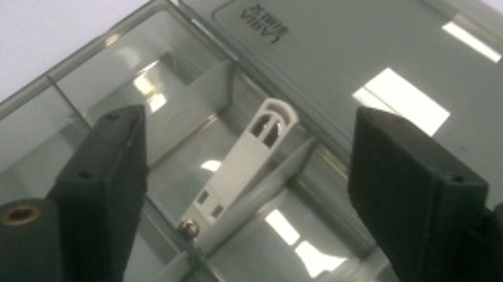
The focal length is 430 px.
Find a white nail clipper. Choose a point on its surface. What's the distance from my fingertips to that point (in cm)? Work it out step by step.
Where the fingertips would meet: at (244, 132), depth ~ 11.2 cm
White nail clipper: at (273, 122), depth ~ 16.6 cm
Ahead = object depth - fingertip depth = 16.6 - 11.2 = 5.4 cm
Right of the fingertips ~ 1.6 cm
Down from the fingertips ~ -0.1 cm
Distance = sqrt(ahead**2 + right**2 + down**2) = sqrt(5.4**2 + 1.6**2 + (-0.1)**2) = 5.6 cm
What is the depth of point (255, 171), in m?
0.166
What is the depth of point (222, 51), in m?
0.185
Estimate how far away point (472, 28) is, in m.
0.229
